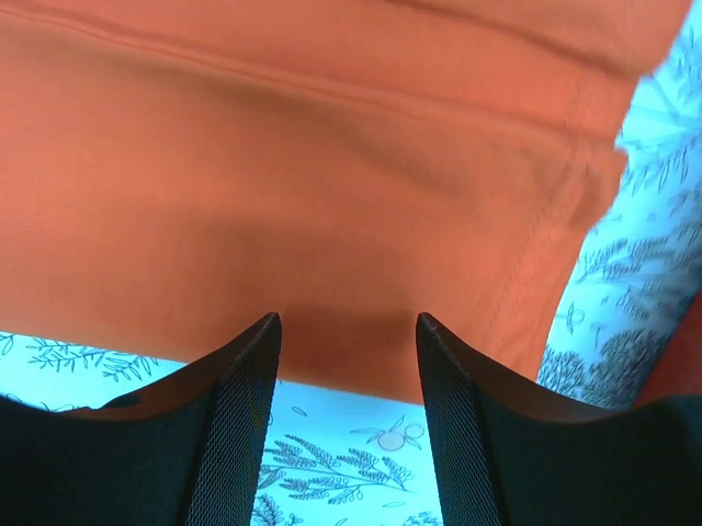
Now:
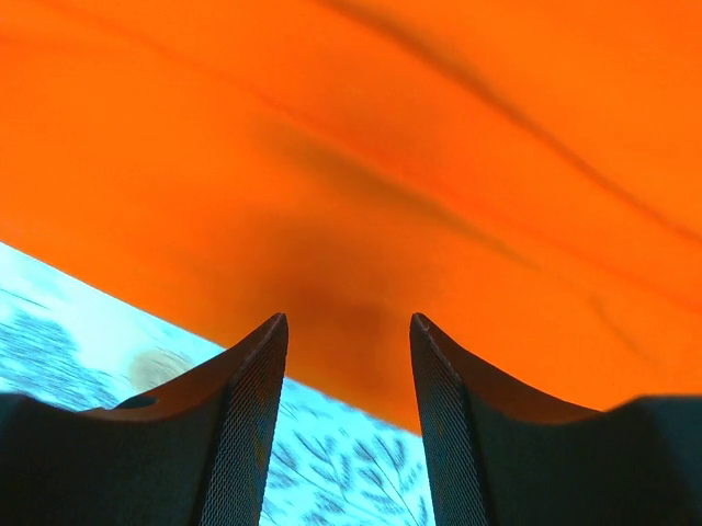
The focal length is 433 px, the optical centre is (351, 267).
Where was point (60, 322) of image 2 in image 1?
out of view
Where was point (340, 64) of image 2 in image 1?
[62, 111]
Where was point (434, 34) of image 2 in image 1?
[160, 63]
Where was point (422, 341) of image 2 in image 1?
on the gripper
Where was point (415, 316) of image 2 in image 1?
on the gripper
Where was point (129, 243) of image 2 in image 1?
out of view
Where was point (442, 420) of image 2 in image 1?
on the gripper
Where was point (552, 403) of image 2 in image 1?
on the gripper
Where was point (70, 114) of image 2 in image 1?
out of view
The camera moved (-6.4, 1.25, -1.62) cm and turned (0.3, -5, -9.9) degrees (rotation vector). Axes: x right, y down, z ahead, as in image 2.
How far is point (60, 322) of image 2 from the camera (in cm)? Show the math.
In image 1: out of view, so can't triangulate
Depth ≈ 20.7 cm
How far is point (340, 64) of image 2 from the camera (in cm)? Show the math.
In image 1: (62, 111)
Lens distortion: small
Corrected for the turn = (62, 111) rotated by (-0.3, 5, 9.9) degrees = (143, 79)
Parallax in x = 143 − 340 = -197 px
Pixels from centre = 143 − 351 = -208 px
Depth = (focal length × move right − pixels from centre × move ahead) ÷ parallax = (433 × (-6.4) − (-208) × (-1.62)) ÷ (-197) = (-2771.2 − 336.96) ÷ (-197) = -3108.16 ÷ (-197) = 15.8 cm
